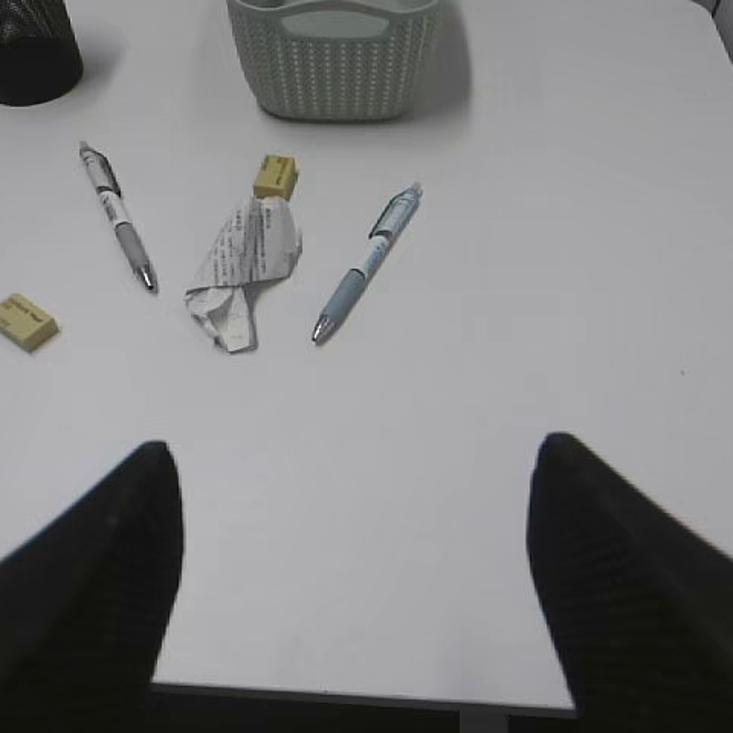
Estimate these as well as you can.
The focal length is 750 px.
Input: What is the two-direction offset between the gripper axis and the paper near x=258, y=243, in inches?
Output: The gripper should go 2.1in left and 2.2in down.
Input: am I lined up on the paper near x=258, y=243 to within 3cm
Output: No.
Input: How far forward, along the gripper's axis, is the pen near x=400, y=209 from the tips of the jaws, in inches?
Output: 14.3in in the pointing direction.
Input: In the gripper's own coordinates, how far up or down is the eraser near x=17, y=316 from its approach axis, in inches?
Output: It's 3.4in down.
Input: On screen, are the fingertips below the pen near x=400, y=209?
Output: Yes.
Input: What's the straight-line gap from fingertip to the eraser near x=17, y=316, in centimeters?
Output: approx 34.7cm
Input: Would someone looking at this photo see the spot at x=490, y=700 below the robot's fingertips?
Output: Yes.
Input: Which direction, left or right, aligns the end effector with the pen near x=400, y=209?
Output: Right!
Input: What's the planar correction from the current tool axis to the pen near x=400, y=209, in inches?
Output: Shift 1.3in right and 1.9in down.
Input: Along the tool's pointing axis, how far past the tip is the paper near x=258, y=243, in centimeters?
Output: About 31.6cm along the axis.
